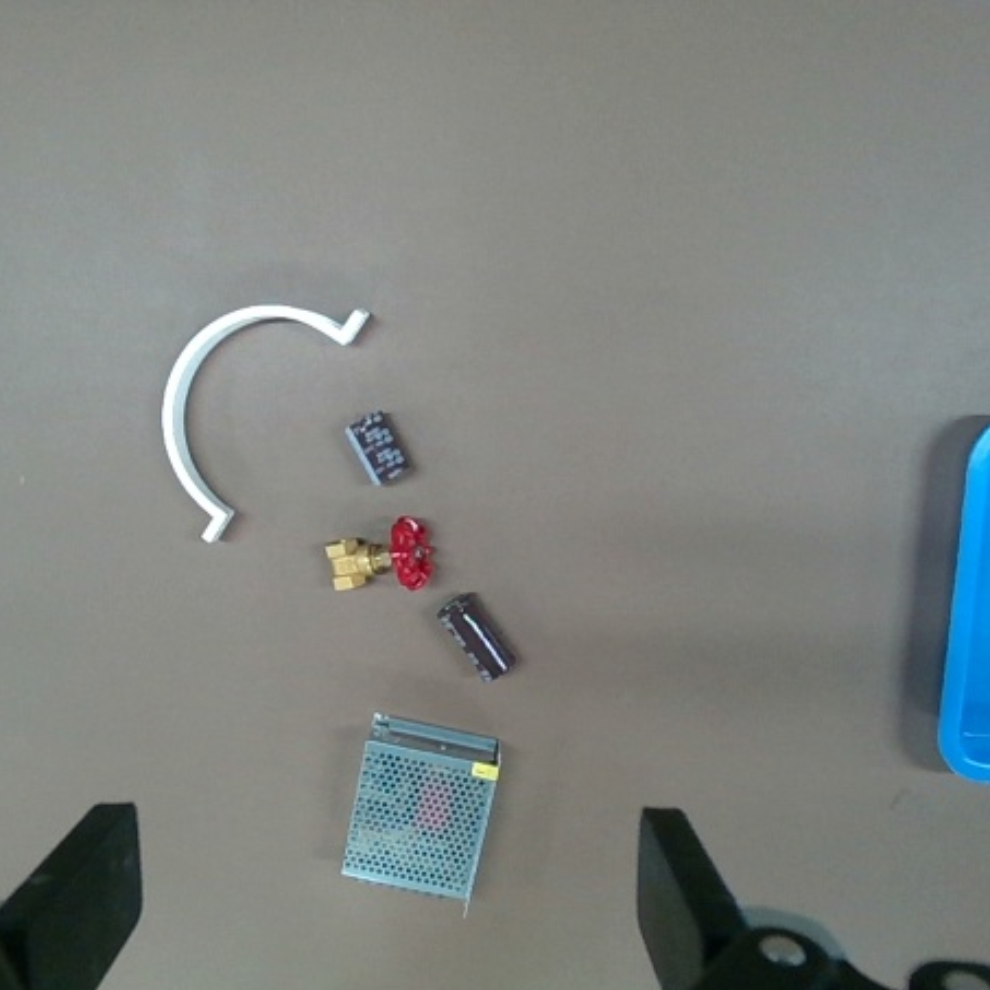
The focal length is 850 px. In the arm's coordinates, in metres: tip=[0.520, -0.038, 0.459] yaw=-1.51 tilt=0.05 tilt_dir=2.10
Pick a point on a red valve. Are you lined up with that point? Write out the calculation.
Red valve: pixel (414, 556)
Going straight down, the gripper lands at: (458, 546)
Offset right in the image ≈ -0.029 m
Offset up in the image ≈ 0.000 m
Image right, in the arm's axes = (cos(yaw), sin(yaw)) = (cos(-1.51), sin(-1.51)) = (0.061, -0.998)
Image up, in the arm's axes = (-sin(yaw), cos(yaw)) = (0.998, 0.061)
Move = offset right · image right + offset up · image up = -0.029 · (0.061, -0.998) + 0.000 · (0.998, 0.061) = (-0.002, 0.029) m
Target = tip + move = (0.520, -0.038) + (-0.002, 0.029) = (0.518, -0.009) m
Length of the move = √((-0.002)² + 0.029²) = 0.029 m
Lined up (within 0.02 m)? 0.029 ≥ 0.02, so no
